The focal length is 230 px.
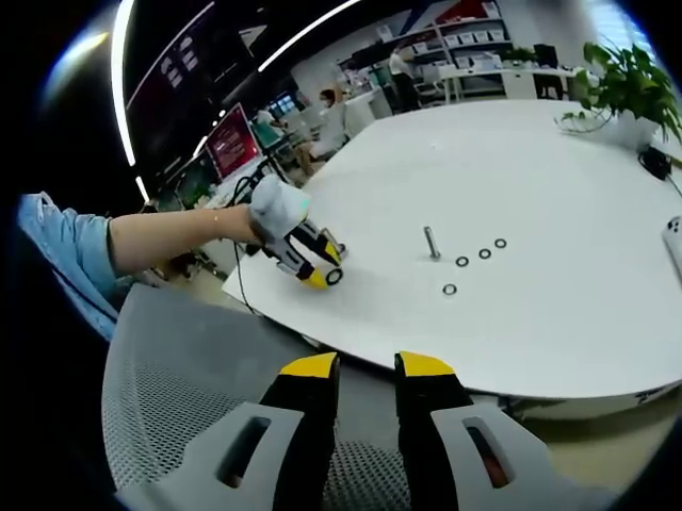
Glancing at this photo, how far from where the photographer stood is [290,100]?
414.7cm

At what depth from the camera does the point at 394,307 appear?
0.307 metres

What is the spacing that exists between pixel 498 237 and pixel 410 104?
4673mm

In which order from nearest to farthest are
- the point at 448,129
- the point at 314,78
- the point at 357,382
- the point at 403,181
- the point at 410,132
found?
the point at 357,382 < the point at 403,181 < the point at 448,129 < the point at 410,132 < the point at 314,78

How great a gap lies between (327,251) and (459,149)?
1.545ft

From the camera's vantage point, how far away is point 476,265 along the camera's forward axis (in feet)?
0.946

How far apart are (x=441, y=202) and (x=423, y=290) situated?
20.2cm

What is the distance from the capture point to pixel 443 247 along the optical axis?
13.34 inches

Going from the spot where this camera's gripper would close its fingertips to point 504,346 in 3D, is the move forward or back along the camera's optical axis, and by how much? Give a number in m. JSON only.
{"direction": "forward", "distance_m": 0.070}

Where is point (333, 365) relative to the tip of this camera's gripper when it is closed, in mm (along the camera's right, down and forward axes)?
(-22, -3, -31)

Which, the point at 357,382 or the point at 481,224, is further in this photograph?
the point at 481,224

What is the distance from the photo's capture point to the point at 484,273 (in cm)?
27.4

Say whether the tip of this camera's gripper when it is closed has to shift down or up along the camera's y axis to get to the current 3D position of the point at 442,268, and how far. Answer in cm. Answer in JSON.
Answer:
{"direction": "up", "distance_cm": 3.4}

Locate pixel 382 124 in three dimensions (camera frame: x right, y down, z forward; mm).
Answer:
(146, -718, 1087)

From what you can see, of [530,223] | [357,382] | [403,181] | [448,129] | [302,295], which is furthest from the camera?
[448,129]

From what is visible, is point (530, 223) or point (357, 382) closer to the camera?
point (357, 382)

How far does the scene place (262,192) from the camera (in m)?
0.247

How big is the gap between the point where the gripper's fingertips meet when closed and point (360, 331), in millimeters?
183

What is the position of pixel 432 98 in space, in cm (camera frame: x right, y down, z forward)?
(156.0, -318.0, 359.4)

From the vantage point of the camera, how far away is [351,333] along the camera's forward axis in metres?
0.307

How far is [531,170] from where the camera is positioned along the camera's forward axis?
35.7 centimetres

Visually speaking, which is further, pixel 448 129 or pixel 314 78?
pixel 314 78

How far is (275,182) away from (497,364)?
1.099ft

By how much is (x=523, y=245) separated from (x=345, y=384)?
0.320 m

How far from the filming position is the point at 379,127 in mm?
1050

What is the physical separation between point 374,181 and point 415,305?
16.09 inches

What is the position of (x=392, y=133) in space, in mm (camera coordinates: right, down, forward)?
(161, -523, 869)
